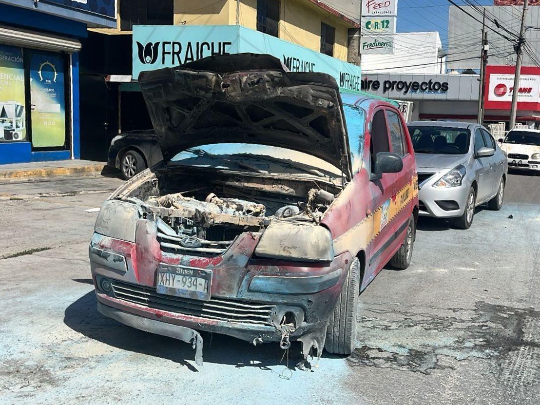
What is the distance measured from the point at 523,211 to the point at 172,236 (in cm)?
977

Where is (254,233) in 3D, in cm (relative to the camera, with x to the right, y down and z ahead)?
(-10, 20, 387)

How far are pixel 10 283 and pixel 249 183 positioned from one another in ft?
8.56

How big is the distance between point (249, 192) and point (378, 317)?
1.60 meters

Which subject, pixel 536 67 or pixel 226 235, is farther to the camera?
pixel 536 67

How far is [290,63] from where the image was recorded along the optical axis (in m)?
18.1

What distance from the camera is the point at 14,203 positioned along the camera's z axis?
1006 centimetres

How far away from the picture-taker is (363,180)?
4777 mm

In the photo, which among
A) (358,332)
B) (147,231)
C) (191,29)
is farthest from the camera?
(191,29)

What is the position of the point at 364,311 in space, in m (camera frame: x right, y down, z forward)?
(0.86, 0.99, 5.40)

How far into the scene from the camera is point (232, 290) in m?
3.81

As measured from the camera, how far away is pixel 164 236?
13.4 feet

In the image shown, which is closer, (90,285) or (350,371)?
(350,371)

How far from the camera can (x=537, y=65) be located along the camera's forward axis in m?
61.7

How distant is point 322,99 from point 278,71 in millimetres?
380

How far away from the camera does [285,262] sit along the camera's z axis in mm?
3795

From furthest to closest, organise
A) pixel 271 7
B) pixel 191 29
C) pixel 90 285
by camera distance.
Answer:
pixel 271 7
pixel 191 29
pixel 90 285

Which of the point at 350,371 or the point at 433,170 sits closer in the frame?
the point at 350,371

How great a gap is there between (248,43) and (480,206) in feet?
23.7

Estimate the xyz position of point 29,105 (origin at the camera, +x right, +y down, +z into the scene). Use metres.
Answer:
(-6.09, -2.46, 15.04)

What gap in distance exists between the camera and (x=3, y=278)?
596cm

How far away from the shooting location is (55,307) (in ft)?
17.0

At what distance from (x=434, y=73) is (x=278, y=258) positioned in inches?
2228
